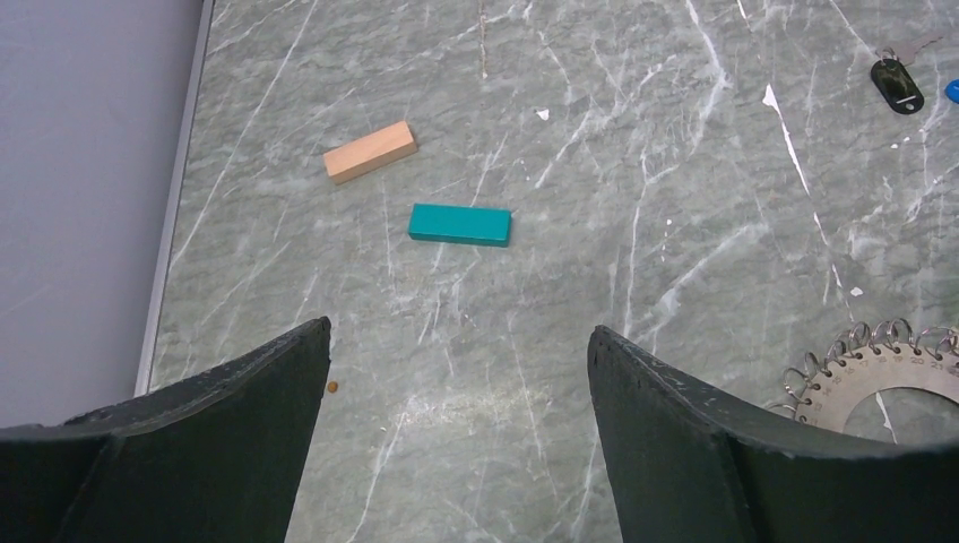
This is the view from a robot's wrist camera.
The black-tagged key lies roughly 0.422 metres from the fingertips.
I need to move sideways to line up with the teal block, and the move is 0.024 metres left.
Measured from the camera, the teal block is 0.373 metres away.
